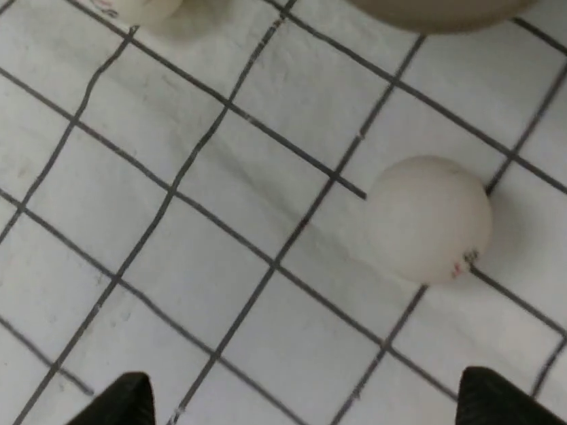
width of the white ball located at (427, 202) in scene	39 mm.
